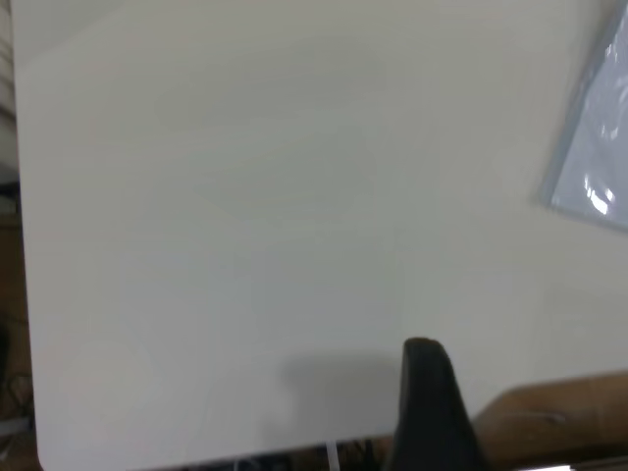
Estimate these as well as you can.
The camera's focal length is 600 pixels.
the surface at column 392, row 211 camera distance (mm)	570
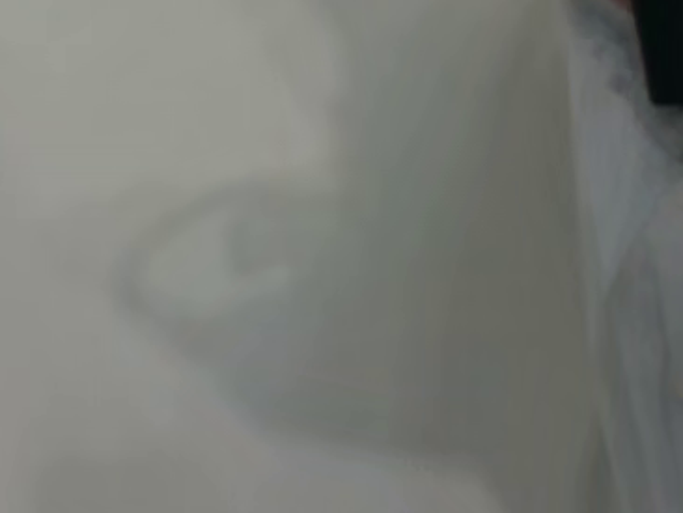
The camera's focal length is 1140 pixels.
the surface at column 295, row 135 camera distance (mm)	333
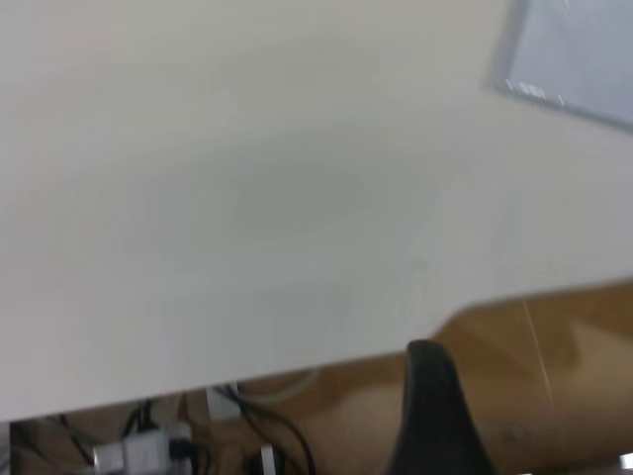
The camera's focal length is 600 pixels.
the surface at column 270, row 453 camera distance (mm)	1243
